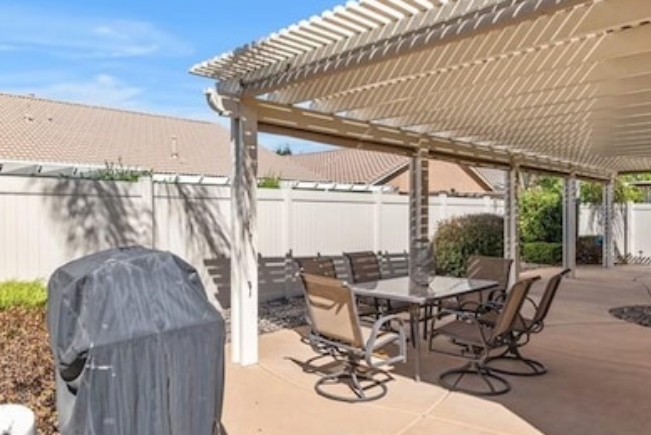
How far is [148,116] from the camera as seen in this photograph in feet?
62.1

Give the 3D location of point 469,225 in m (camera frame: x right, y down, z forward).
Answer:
(3.33, 0.17, 12.33)

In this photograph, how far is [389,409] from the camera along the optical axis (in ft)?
14.0

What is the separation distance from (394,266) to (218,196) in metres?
4.59

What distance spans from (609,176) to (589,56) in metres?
12.0

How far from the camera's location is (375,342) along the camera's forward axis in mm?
4517

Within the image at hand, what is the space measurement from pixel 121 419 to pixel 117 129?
16.1 m

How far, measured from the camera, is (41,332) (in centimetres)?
370

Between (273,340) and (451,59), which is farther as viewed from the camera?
(273,340)

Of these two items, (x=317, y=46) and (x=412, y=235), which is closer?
(x=317, y=46)

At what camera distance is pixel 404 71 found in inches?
193

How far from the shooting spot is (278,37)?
436 cm

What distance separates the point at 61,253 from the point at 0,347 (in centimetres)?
228

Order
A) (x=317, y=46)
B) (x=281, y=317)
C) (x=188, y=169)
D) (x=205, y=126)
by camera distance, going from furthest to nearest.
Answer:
(x=205, y=126) → (x=188, y=169) → (x=281, y=317) → (x=317, y=46)

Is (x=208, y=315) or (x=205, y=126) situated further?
(x=205, y=126)

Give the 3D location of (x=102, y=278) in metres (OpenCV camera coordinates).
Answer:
(-1.15, 0.31, 2.64)

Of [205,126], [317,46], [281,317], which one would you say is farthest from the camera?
[205,126]

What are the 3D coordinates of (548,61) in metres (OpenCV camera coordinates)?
(1.99, -1.41, 4.77)

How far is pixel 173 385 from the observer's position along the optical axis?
8.31 feet

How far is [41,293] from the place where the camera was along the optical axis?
4.18m

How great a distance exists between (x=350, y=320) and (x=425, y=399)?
0.94 m

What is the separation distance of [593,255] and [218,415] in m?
16.1

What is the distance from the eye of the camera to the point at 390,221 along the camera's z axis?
11.2m
